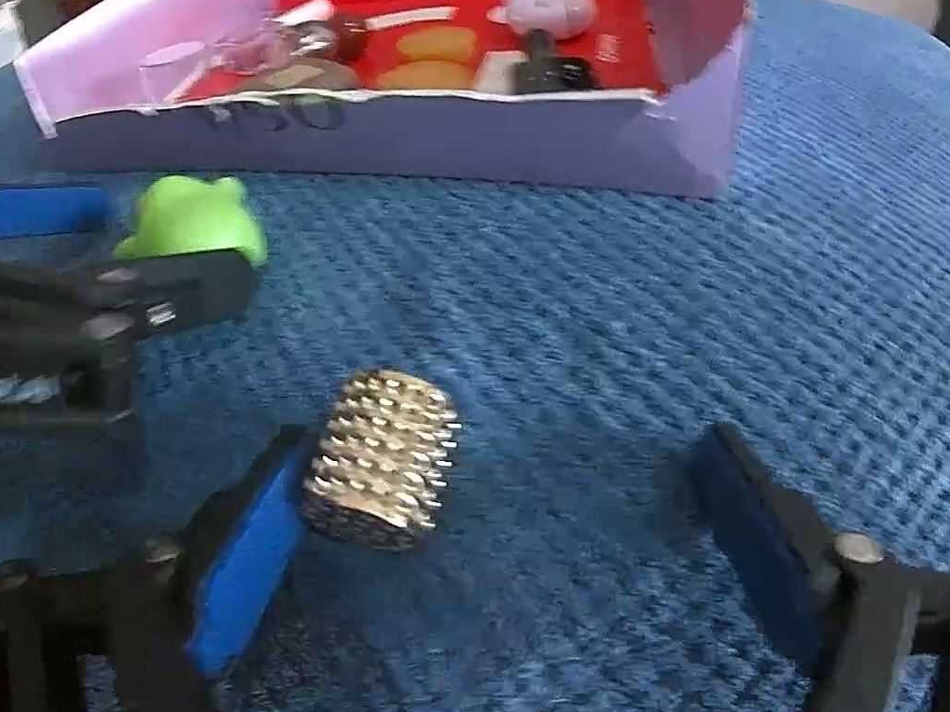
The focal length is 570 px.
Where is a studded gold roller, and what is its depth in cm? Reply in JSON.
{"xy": [381, 487], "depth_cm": 9.7}
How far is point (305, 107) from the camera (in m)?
0.17
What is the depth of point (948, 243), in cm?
16.5
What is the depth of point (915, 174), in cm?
19.8
